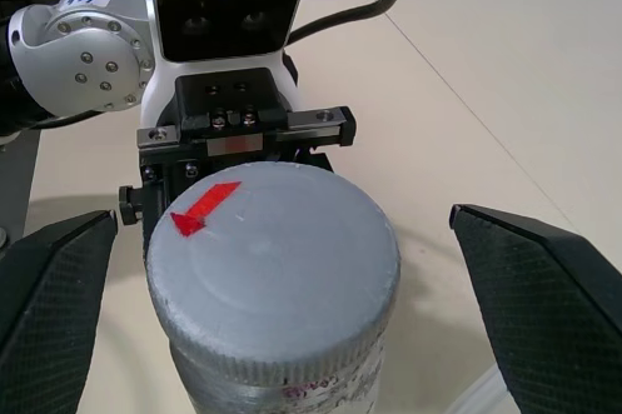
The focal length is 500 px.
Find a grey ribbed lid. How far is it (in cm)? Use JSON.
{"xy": [270, 297], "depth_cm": 7.9}
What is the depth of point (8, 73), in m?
0.237
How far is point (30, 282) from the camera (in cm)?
6.7
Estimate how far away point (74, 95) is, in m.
0.245
